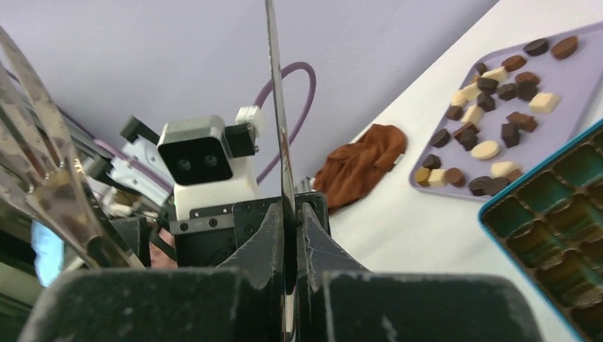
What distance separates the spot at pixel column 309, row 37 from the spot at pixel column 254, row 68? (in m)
0.147 metres
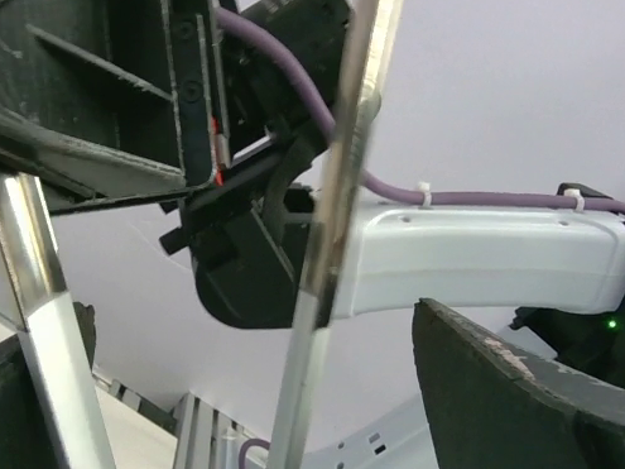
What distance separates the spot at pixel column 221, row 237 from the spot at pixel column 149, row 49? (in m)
0.107 metres
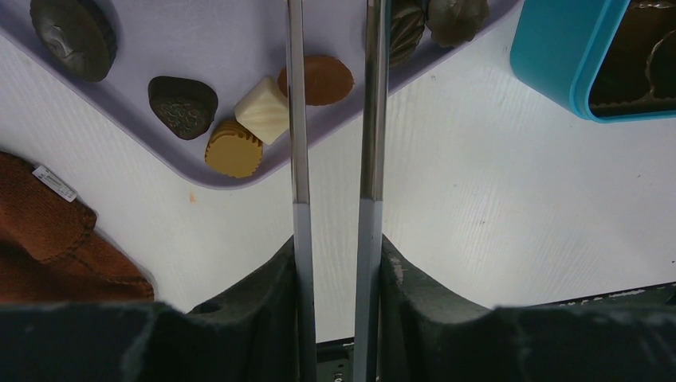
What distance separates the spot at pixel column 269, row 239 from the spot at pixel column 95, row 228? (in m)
0.112 metres
